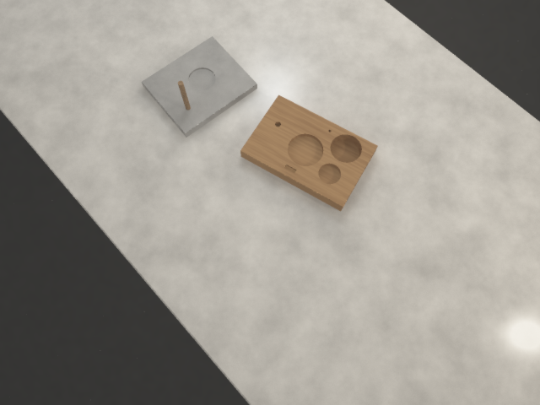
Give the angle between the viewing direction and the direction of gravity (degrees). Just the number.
20

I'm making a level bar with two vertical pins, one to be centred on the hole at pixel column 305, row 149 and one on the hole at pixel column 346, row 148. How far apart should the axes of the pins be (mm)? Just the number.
61

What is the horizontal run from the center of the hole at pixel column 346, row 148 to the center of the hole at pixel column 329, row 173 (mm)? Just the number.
49

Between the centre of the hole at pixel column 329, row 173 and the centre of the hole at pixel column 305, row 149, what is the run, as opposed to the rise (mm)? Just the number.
52

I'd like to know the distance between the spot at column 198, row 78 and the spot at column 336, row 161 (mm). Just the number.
263

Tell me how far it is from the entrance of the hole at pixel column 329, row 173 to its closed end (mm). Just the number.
8

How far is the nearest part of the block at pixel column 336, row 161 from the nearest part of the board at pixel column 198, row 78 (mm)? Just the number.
42

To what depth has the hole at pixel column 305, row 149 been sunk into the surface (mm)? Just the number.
8

